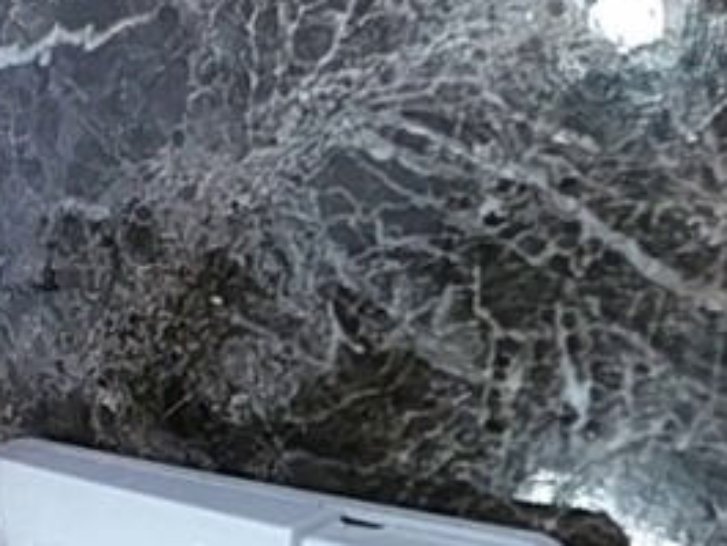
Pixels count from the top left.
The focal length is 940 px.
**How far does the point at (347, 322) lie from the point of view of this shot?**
5.1 inches.

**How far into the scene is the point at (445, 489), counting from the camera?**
4.8 inches.

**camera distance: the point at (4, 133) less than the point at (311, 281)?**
No.

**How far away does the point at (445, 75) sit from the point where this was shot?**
4.6 inches.

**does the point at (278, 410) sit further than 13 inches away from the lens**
No.

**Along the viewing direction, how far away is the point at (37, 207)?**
7.4 inches.

